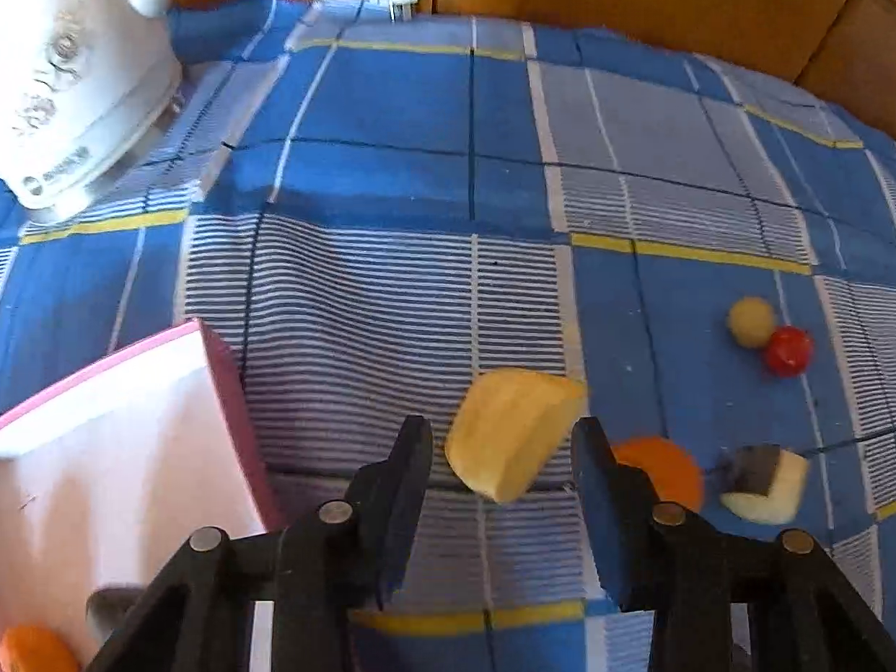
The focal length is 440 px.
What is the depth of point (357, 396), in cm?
14.6
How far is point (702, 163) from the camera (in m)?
0.25
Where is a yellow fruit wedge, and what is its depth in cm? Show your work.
Location: (516, 415)
Endpoints: (468, 486), (543, 373)
Size in pixels = √((543 - 468)² + (486 - 373)²) = 136 px
Real size ≈ 4.4 cm
Distance from the camera = focal length · real size / size in pixels = 440 · 4.4 / 136 = 14.2 cm
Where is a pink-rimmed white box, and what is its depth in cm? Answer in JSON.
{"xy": [172, 448], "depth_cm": 12.6}
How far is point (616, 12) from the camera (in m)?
0.31
